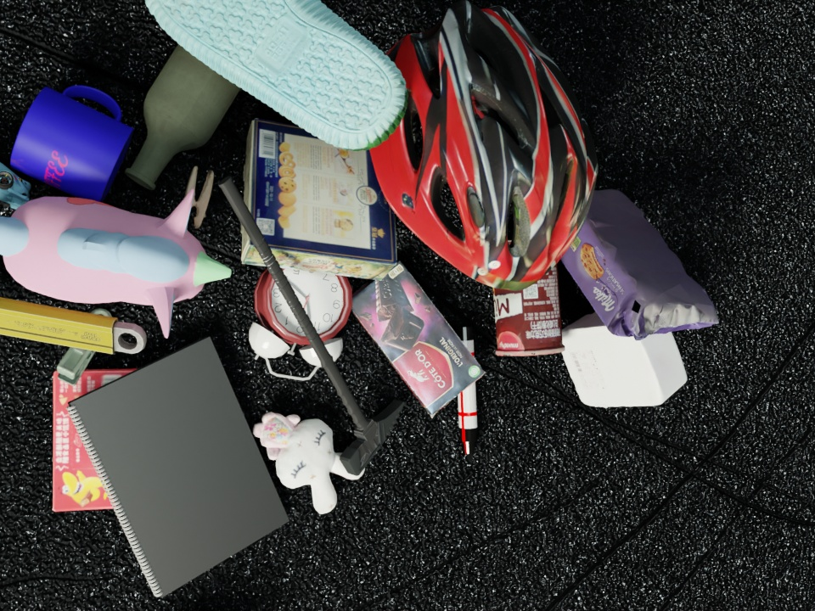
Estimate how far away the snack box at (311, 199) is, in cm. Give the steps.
Edge pixels: (300, 128), (300, 268)
True size ≈ 13.6 cm
Size in pixels = 268 - 128 = 140 px
Focal length ≈ 780 px
Distance from the camera = focal length * true size / size in pixels = 780 * 13.6 / 140 = 75.8 cm
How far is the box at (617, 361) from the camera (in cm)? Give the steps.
Edge pixels: (564, 361), (682, 361)
True size ≈ 12.9 cm
Size in pixels = 682 - 564 = 118 px
Distance from the camera = focal length * true size / size in pixels = 780 * 12.9 / 118 = 85.3 cm
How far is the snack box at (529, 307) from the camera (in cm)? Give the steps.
Edge pixels: (553, 265), (553, 353)
True size ≈ 9.4 cm
Size in pixels = 353 - 265 = 88 px
Distance from the camera = focal length * true size / size in pixels = 780 * 9.4 / 88 = 83.3 cm
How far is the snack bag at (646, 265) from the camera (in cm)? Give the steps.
Edge pixels: (594, 191), (703, 328)
True size ≈ 17.8 cm
Size in pixels = sqrt((703 - 594)^2 + (328 - 191)^2) = 175 px
Distance from the camera = focal length * true size / size in pixels = 780 * 17.8 / 175 = 79.3 cm
